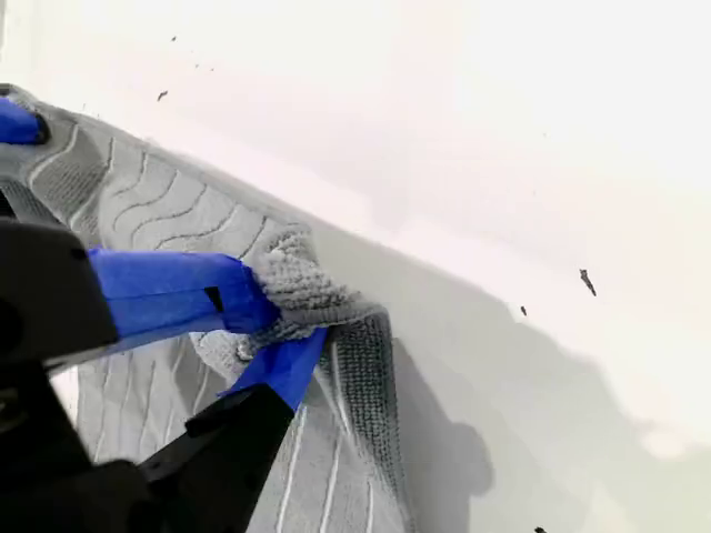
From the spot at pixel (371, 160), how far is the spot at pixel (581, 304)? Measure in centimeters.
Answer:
10.4 cm
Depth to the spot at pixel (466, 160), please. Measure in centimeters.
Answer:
19.0 cm
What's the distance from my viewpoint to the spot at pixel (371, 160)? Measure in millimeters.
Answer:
219 mm
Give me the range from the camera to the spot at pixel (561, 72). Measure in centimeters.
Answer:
16.3 cm
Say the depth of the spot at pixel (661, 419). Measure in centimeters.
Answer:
15.6 cm
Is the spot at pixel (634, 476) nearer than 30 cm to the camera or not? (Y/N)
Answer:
Y
